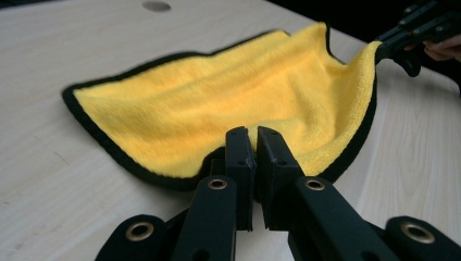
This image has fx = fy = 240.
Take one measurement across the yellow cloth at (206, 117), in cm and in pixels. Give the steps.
True size ≈ 27.7 cm
Edge pixels: (107, 135), (371, 89)
Size in pixels = √((371 − 107)² + (135 − 89)²) = 268 px
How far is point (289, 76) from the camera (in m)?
0.314
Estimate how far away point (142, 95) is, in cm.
23.8
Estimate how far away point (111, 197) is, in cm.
17.3
